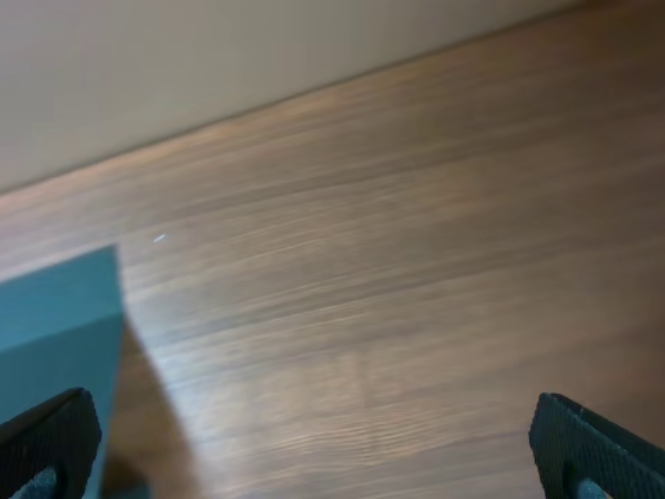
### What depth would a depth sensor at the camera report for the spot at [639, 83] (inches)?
~18.4 inches

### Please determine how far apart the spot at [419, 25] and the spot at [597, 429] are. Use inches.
~18.3 inches

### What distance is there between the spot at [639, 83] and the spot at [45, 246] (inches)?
~26.1 inches

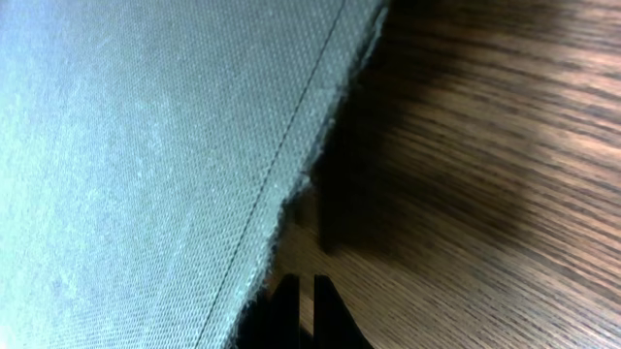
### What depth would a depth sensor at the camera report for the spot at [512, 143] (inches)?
~2.4 inches

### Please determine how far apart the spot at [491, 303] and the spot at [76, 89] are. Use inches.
~5.5 inches

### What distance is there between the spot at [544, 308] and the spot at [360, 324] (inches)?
~2.2 inches

